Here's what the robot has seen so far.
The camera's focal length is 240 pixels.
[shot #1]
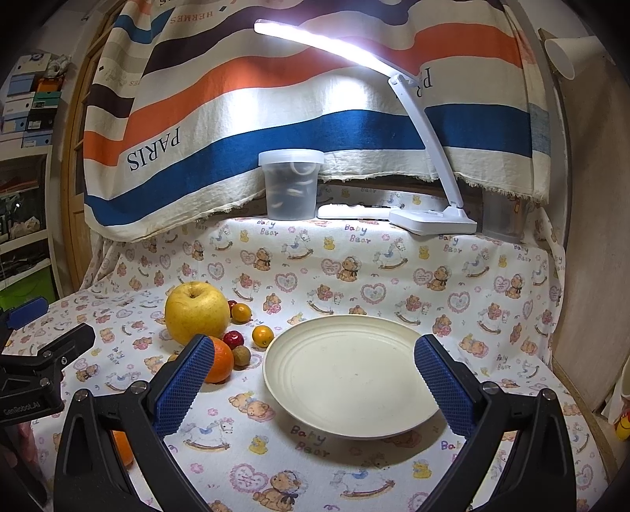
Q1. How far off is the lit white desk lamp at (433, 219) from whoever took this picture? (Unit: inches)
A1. 11.6 inches

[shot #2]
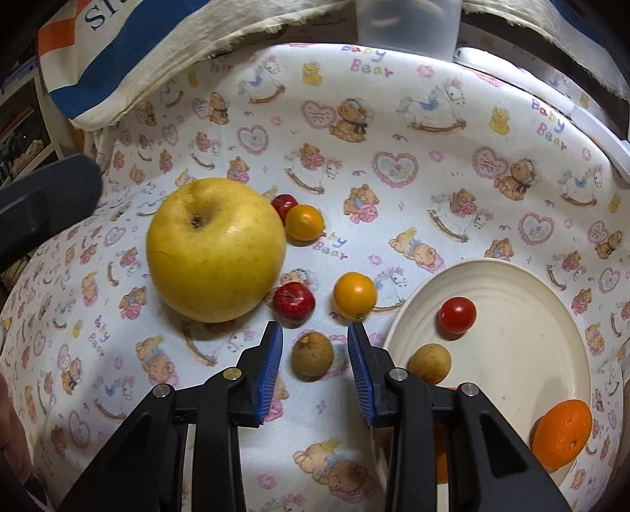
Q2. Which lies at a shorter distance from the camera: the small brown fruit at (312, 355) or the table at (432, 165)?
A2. the small brown fruit

